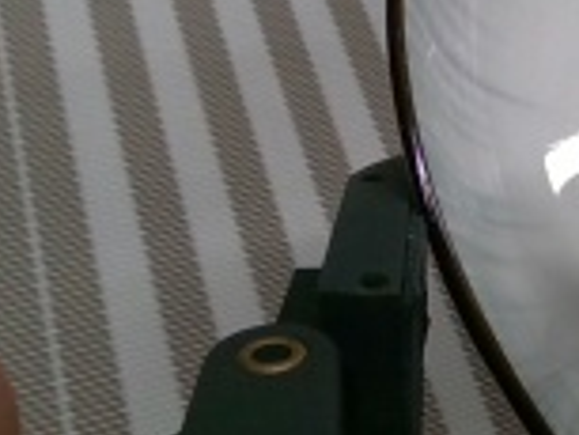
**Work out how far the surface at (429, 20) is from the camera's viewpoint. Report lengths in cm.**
12.2 cm

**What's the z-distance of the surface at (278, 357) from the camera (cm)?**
7.2 cm

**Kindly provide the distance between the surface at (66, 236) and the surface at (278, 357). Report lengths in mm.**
146 mm

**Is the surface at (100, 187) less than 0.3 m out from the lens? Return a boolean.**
true

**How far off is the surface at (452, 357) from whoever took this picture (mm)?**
205 mm

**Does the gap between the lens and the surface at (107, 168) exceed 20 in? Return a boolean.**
false

